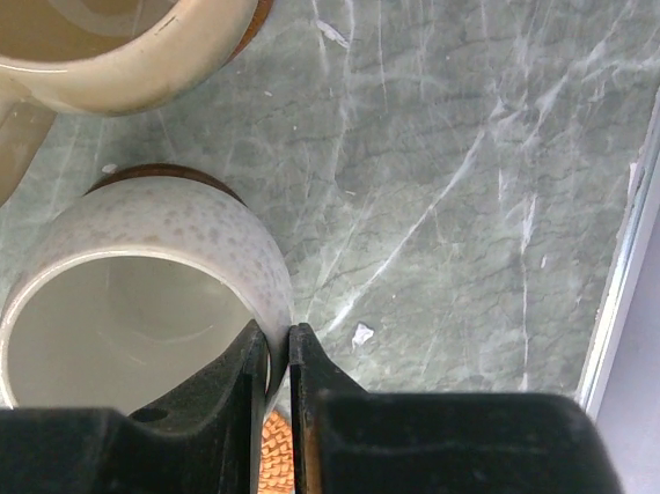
<question>sideways offset the cream speckled ceramic mug at (140, 290) vs gripper
(in mm) Count right as positive.</question>
<answer>-64</answer>
<question>What's the forward offset of the cream speckled ceramic mug at (140, 290) from the fingertips along the tool axis? (in mm)</question>
<answer>36</answer>
